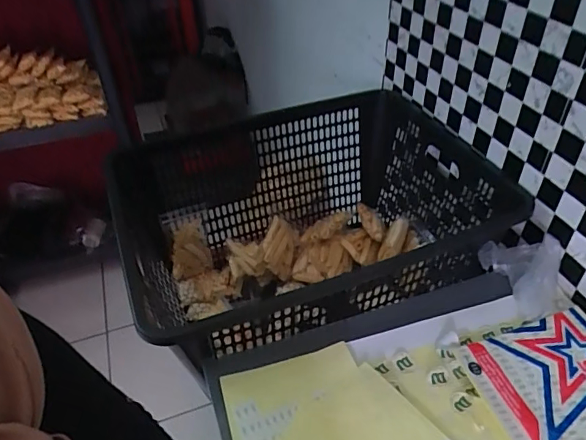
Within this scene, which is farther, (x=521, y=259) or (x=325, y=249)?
(x=325, y=249)

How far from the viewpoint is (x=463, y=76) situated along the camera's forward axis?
799 millimetres

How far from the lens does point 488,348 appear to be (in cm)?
59.4

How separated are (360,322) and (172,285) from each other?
1.291 feet

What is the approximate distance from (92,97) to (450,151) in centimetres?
99.3

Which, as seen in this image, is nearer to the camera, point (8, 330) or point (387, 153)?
point (8, 330)

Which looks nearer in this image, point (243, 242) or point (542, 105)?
point (542, 105)

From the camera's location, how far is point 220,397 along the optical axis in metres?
0.562

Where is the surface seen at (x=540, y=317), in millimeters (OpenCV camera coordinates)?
(326, 128, 620)

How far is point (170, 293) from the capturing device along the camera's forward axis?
86.8cm

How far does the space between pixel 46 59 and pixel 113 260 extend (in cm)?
71.4

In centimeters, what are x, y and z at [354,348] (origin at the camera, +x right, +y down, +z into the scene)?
(7.6, 16.1, 59.3)

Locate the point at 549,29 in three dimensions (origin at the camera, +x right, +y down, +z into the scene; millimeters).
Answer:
(324, -240, 595)

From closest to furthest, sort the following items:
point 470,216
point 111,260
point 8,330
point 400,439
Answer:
point 8,330
point 400,439
point 470,216
point 111,260

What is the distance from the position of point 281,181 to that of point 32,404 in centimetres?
71.4

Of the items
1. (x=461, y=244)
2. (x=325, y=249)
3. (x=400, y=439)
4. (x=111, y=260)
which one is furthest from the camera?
(x=111, y=260)

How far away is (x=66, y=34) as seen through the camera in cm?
124.2

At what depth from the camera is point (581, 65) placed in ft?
1.892

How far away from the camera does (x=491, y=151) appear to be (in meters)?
0.750

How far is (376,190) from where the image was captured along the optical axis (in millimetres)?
1021

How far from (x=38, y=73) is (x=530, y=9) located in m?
1.223

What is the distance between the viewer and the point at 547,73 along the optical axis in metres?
0.632

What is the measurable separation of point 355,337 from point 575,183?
13.84 inches
